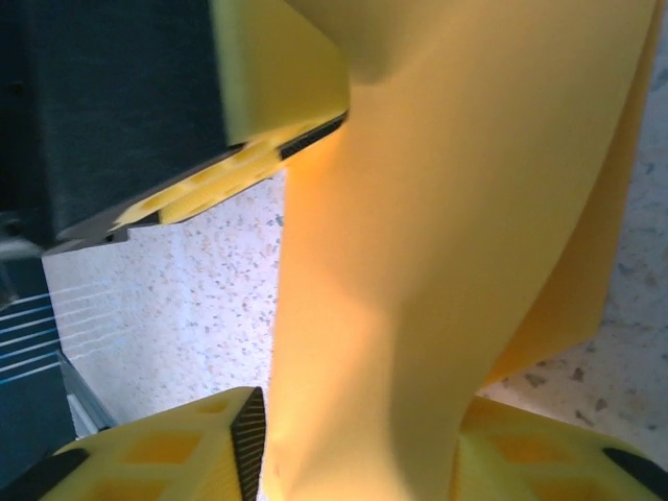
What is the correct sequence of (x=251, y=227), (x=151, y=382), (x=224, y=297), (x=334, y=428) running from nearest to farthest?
1. (x=334, y=428)
2. (x=251, y=227)
3. (x=224, y=297)
4. (x=151, y=382)

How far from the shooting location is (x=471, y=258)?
9.6 cm

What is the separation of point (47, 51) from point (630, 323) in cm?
11.8

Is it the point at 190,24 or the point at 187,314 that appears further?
the point at 187,314

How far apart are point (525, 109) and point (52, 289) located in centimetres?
62.6

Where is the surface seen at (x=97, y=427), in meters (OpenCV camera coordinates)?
(-0.298, 0.216, 0.506)

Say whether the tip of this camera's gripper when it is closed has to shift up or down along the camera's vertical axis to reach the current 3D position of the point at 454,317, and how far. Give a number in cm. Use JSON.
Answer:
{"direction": "up", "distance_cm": 1.9}

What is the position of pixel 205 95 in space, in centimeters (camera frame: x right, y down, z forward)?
(-2.3, -2.9, 7.3)

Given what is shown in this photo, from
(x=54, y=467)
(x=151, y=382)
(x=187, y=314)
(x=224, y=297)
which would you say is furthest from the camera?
(x=151, y=382)

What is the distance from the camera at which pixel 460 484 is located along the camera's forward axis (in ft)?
0.211

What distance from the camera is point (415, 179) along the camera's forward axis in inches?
4.07

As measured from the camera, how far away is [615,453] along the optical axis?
0.060 meters

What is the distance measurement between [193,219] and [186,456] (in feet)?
0.485

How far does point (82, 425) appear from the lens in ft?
1.922

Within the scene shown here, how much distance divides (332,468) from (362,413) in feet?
0.091

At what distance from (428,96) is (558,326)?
60mm

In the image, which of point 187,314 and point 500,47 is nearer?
point 500,47

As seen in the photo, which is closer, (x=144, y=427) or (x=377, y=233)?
(x=144, y=427)

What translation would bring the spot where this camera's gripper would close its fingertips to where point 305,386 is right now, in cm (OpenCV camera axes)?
(-1.2, 1.3, 5.4)

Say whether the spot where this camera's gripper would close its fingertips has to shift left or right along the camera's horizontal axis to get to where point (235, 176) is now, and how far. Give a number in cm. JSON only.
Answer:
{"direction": "left", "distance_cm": 2.8}

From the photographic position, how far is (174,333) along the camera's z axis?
0.833ft

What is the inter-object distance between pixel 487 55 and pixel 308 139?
0.048 metres

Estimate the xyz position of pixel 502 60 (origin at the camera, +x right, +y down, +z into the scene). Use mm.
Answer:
(35, -41, 85)

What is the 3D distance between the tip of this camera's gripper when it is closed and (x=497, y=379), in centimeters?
3.9

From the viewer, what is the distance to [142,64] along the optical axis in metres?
0.071

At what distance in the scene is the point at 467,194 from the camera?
0.094m

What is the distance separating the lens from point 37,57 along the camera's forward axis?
0.225 feet
